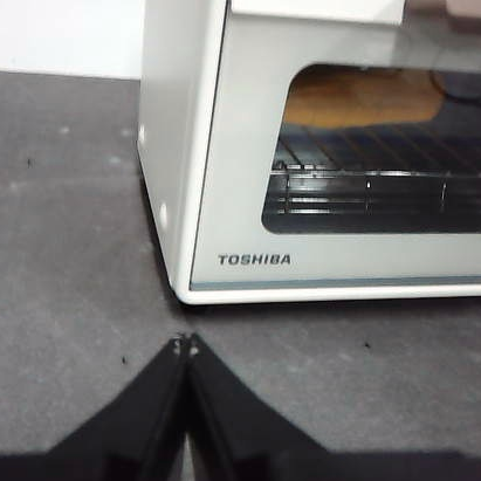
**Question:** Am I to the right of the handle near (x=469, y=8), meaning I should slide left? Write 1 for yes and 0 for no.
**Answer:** 0

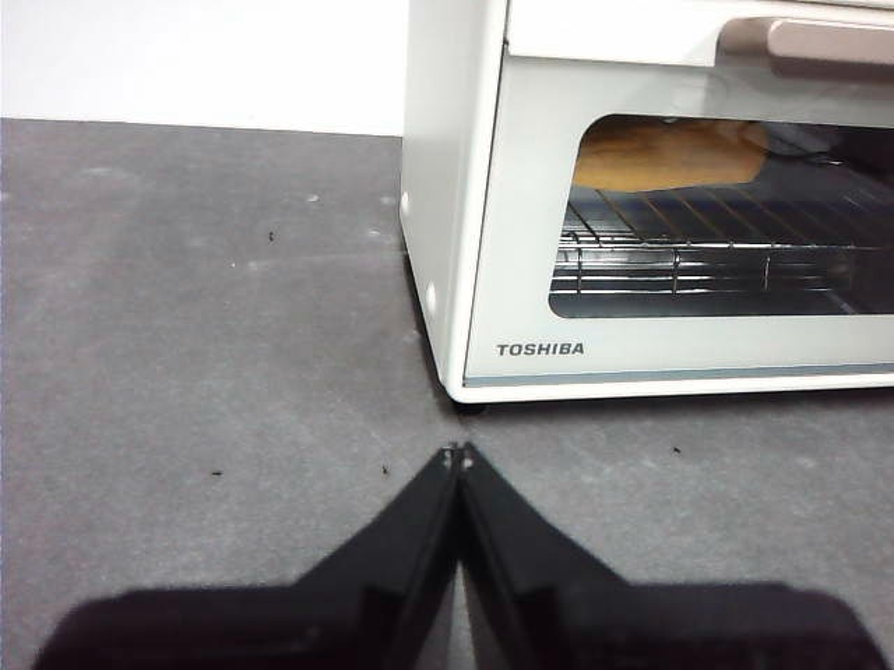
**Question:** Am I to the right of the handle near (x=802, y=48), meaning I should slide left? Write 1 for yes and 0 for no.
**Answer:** 0

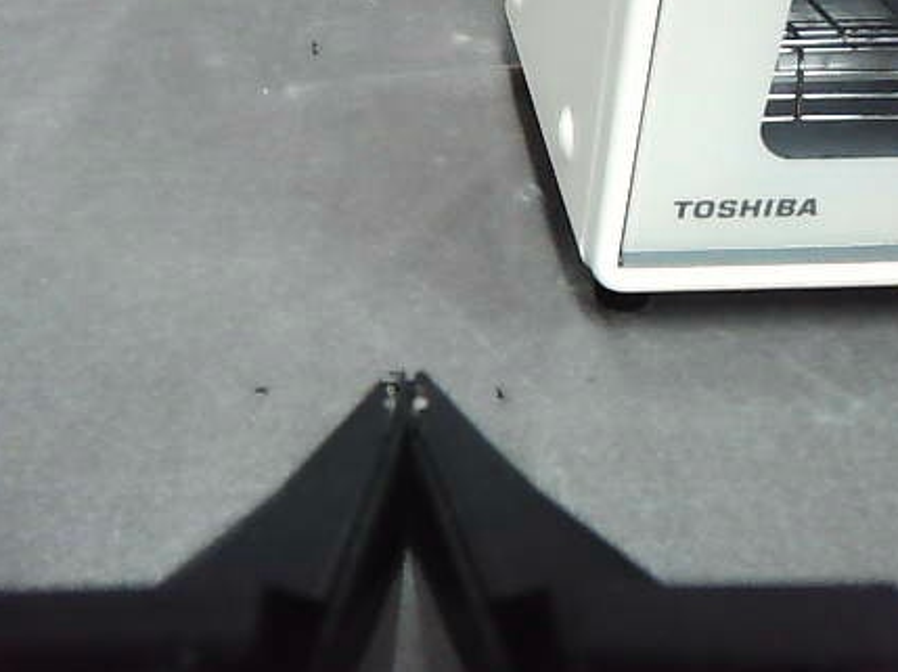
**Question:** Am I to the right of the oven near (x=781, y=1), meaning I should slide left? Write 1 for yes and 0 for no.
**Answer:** 0

